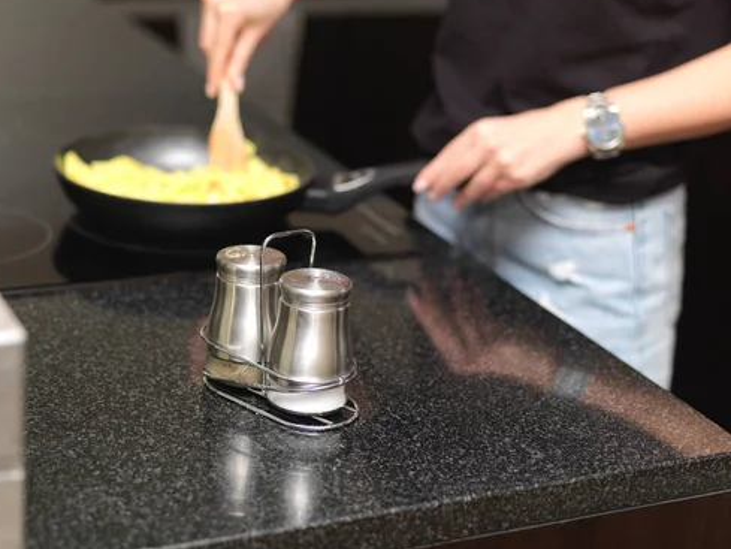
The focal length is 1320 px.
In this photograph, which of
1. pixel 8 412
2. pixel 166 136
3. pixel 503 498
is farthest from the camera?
pixel 166 136

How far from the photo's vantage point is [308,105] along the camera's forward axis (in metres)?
2.90

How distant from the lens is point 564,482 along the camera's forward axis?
3.21 ft

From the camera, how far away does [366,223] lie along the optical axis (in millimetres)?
1549

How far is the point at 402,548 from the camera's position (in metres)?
0.94

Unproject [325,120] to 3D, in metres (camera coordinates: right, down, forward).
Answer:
(-0.09, -0.34, 2.91)

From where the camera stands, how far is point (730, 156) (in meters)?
2.31

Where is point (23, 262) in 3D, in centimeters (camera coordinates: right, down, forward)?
(-35, -1, 135)

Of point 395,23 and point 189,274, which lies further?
point 395,23

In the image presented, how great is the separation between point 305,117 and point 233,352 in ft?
6.28

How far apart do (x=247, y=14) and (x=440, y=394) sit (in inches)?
23.8

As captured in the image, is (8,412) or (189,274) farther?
(189,274)

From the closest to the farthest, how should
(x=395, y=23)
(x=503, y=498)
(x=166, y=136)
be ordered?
1. (x=503, y=498)
2. (x=166, y=136)
3. (x=395, y=23)

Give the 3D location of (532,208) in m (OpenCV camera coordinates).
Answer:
(0.19, -0.08, 1.52)

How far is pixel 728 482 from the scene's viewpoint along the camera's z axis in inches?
41.3

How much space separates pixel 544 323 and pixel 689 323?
1.23 meters

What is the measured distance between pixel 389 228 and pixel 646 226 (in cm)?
29

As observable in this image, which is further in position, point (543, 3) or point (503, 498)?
point (543, 3)

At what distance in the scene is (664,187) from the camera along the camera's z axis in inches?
58.7

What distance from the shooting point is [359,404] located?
42.7 inches

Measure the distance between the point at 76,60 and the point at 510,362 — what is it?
1153 mm

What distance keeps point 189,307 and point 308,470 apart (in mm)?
349

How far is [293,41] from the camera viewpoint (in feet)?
9.26
